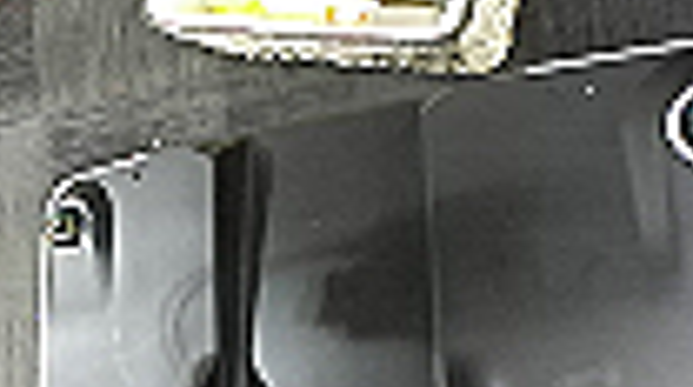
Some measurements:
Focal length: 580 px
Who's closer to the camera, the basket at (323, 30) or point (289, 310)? Point (289, 310).
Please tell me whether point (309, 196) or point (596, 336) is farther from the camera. Point (309, 196).
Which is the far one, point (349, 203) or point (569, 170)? Point (349, 203).
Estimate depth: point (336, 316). 46.2 centimetres.
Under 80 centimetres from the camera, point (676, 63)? Yes.
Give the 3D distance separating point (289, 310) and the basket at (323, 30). 26.8 centimetres.
